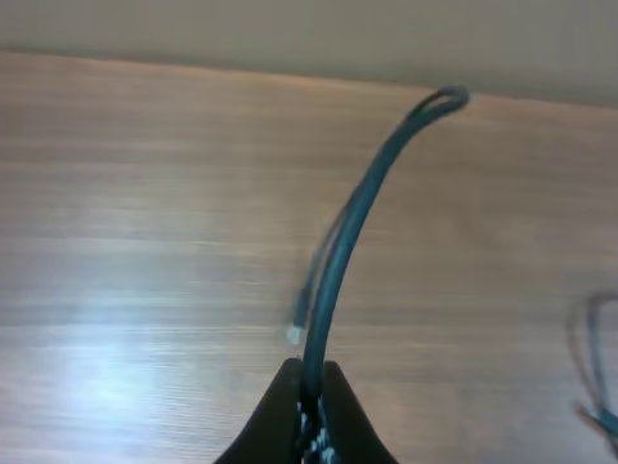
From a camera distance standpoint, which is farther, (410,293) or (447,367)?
(410,293)

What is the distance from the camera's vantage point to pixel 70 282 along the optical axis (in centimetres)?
33.2

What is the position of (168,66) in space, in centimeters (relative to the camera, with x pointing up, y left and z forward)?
(16.7, 14.2, 42.1)

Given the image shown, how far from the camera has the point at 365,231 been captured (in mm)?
359

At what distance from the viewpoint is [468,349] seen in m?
0.32

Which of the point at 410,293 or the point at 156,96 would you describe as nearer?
the point at 410,293

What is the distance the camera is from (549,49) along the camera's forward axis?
0.38 meters

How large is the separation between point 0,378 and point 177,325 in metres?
0.13

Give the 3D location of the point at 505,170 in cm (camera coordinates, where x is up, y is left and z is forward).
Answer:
(5.7, -18.5, 38.8)

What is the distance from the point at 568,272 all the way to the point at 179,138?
364 millimetres

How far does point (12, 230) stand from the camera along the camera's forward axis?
1.142ft

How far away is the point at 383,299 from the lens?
0.34 meters

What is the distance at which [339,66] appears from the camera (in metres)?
0.42

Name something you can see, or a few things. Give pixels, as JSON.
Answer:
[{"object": "cord", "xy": [354, 219]}]

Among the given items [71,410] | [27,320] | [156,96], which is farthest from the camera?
[156,96]

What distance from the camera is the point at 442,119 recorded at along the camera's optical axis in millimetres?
408

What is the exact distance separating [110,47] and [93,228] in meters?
0.20

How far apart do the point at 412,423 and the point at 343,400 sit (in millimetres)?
264
